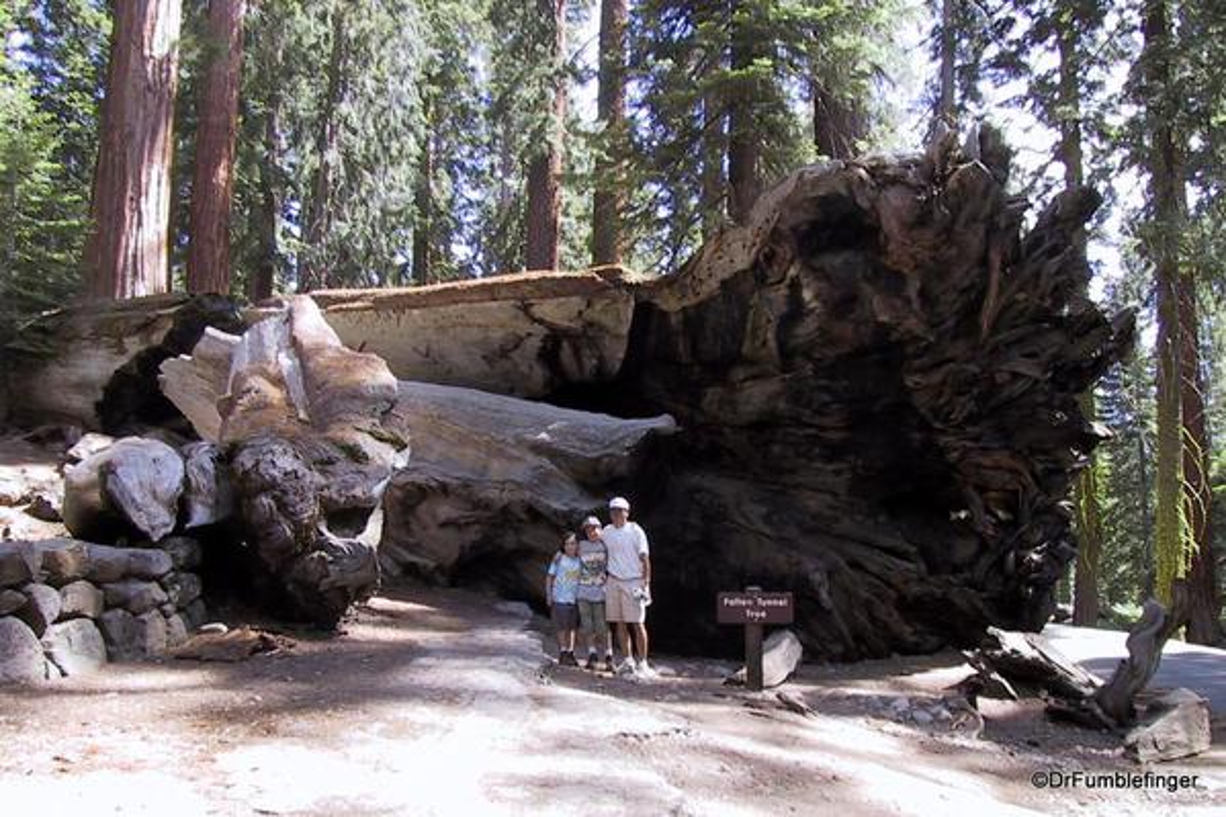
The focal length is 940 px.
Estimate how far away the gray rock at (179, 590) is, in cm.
644.1
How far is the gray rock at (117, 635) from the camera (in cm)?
575.0
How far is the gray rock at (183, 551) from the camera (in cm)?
661.7
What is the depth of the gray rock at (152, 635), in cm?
595.3
